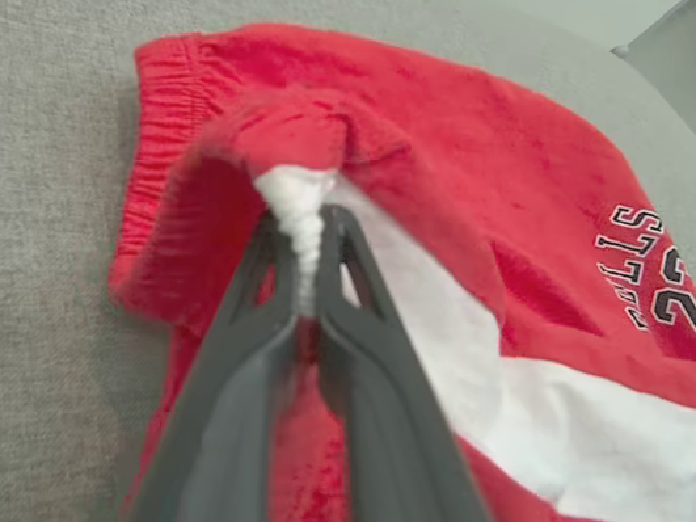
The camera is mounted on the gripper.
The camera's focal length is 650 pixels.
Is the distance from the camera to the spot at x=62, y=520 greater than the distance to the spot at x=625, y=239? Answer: no
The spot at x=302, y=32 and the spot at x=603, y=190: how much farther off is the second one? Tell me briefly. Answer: The spot at x=603, y=190 is farther by 3.0in.
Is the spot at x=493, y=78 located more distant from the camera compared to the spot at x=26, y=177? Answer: yes
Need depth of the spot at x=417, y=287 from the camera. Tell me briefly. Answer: Depth: 5.8in.
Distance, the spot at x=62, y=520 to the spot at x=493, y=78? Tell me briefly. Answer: Somewhere around 8.4in.
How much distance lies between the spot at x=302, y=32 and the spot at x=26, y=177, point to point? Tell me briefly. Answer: Approximately 3.8in.
